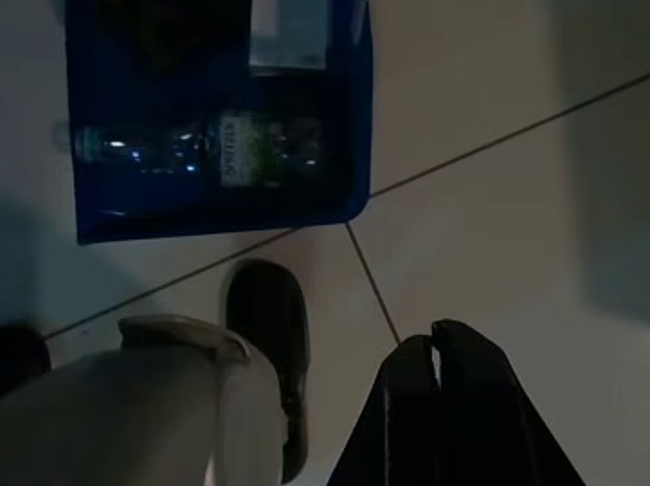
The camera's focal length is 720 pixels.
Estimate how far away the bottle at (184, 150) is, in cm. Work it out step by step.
Physical span ≈ 20.3 cm
Edges: (74, 150), (323, 150)
Span in the image = 323 - 74 = 249 px
Distance = focal length * physical span / span in the image = 720 * 20.3 / 249 = 58.7 cm
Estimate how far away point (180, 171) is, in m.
0.603
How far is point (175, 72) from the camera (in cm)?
62.5
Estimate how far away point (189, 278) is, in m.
0.651
